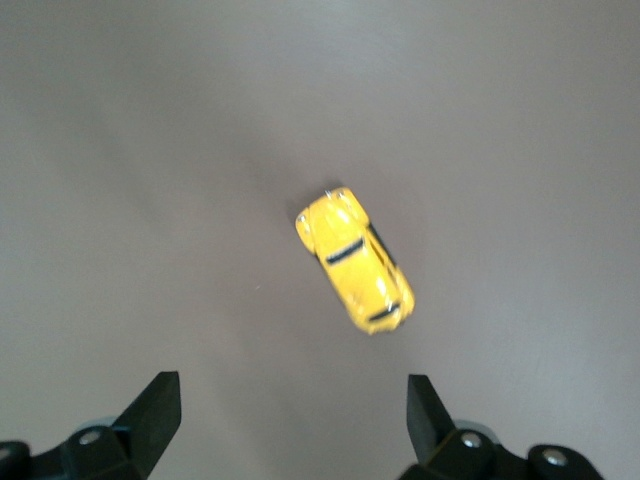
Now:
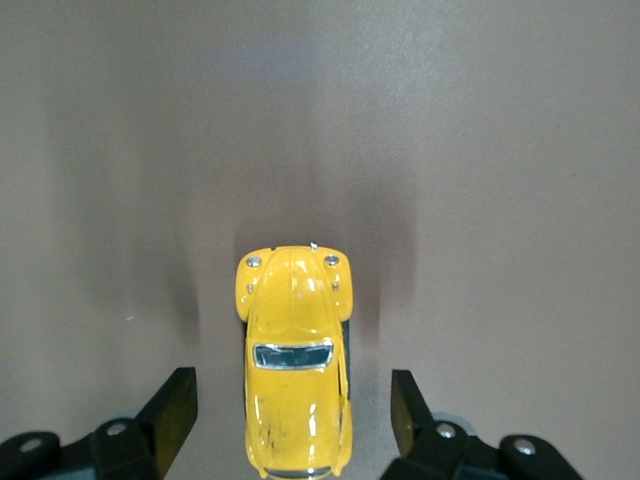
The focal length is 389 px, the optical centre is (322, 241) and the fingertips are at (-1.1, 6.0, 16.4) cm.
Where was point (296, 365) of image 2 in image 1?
[349, 255]
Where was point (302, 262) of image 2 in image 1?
[326, 204]
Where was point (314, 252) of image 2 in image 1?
[329, 195]
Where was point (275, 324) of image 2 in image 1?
[329, 242]
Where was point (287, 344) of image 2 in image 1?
[340, 248]
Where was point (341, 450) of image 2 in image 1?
[402, 289]
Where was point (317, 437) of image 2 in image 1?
[381, 287]
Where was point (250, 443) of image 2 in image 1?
[349, 309]
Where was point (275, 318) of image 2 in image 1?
[327, 239]
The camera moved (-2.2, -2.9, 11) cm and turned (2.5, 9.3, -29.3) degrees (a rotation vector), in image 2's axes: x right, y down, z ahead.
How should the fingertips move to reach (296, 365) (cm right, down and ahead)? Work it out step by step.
Same point in image 1: (349, 255)
Lens distortion: small
Without the rotation = (349, 255) rotated by (-2.5, -9.3, 29.3) degrees = (274, 267)
Disparity in y = 267 - 365 = -98 px
Pixels from centre = 267 - 241 = 26 px
Depth = (focal length * move down - pixels from centre * move ahead) / disparity = (389 * (-2.9) - 26 * 11) / (-98) = (-1128.1 - 286) / (-98) = -1414.1 / (-98) = 14.4 cm
Right of the camera = (x - centre x) * depth / focal length = (296 - 322) * 14.4 / 389 = -1.0 cm
Down from the camera = (y - centre y) * depth / focal length = (365 - 241) * 14.4 / 389 = 4.6 cm
From the fingertips = (right, down, depth) - fingertips = (-1.0, 4.6, 14.4) - (-1.1, 6.0, 16.4) = (0.1, -1.4, -2.0) cm
Would the fingertips close on that exact spot? maybe
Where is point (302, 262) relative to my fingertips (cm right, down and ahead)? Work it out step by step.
Same point in image 1: (326, 204)
Lens distortion: small
Without the rotation = (326, 204) rotated by (-2.5, -9.3, 29.3) degrees = (279, 211)
Disparity in y = 211 - 262 = -51 px
Pixels from centre = 211 - 241 = -30 px
Depth = (focal length * move down - pixels from centre * move ahead) / disparity = (389 * (-2.9) - (-30) * 11) / (-51) = (-1128.1 - (-330)) / (-51) = -798.1 / (-51) = 15.6 cm
Right of the camera = (x - centre x) * depth / focal length = (302 - 322) * 15.6 / 389 = -0.8 cm
Down from the camera = (y - centre y) * depth / focal length = (262 - 241) * 15.6 / 389 = 0.8 cm
From the fingertips = (right, down, depth) - fingertips = (-0.8, 0.8, 15.6) - (-1.1, 6.0, 16.4) = (0.3, -5.2, -0.8) cm
Would the fingertips close on that exact spot? no
